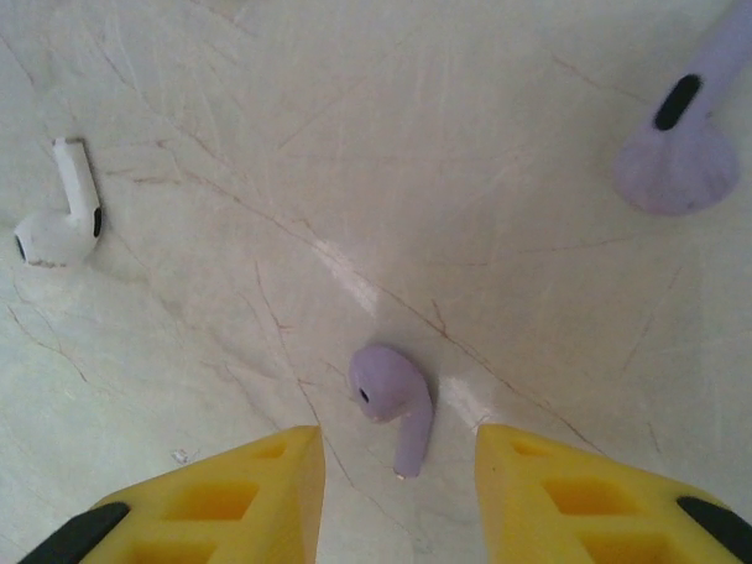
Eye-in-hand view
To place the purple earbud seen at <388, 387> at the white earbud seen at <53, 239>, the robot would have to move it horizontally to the left in the image.
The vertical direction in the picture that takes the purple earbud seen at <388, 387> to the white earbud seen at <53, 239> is up.
